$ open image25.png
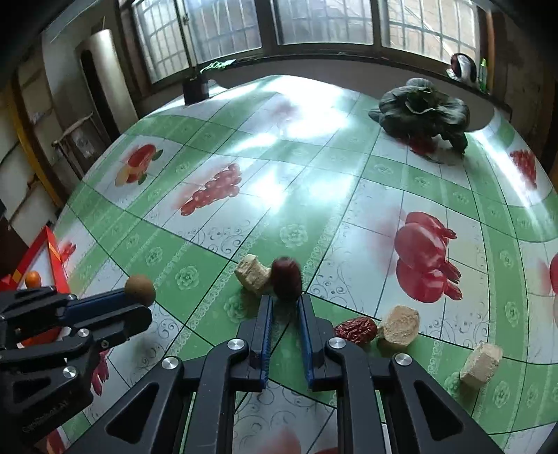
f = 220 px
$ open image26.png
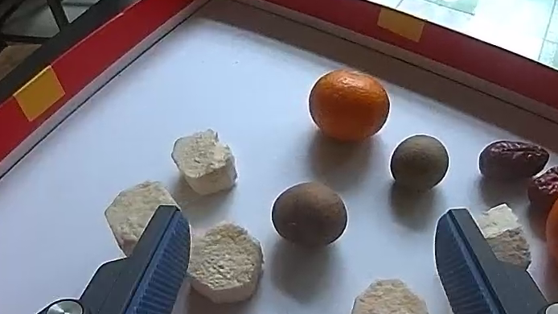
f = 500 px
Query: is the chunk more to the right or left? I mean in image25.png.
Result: right
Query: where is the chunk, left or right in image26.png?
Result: right
